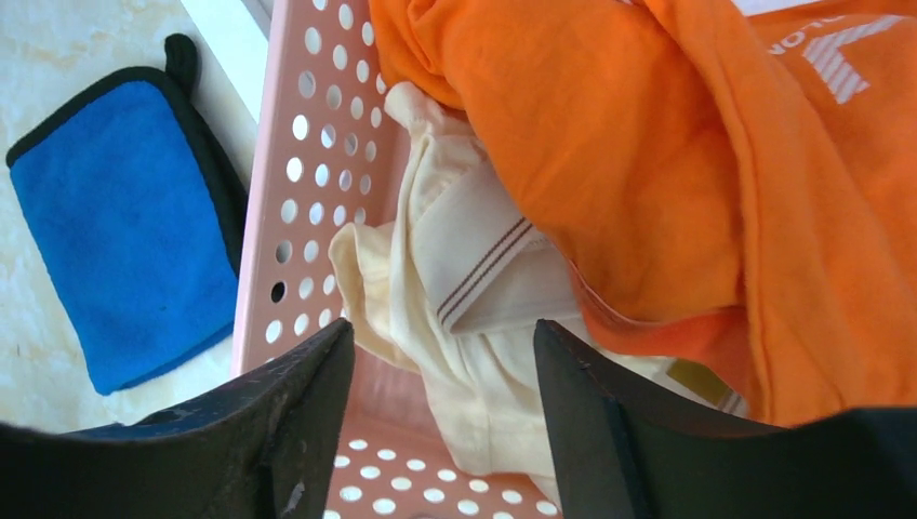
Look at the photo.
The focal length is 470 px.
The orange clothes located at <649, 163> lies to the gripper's right.
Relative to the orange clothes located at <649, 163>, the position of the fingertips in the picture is lower.
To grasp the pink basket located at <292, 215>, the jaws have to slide left.
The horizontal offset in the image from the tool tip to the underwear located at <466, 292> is 0.7 cm to the right.
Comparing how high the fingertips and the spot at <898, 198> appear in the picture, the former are lower.
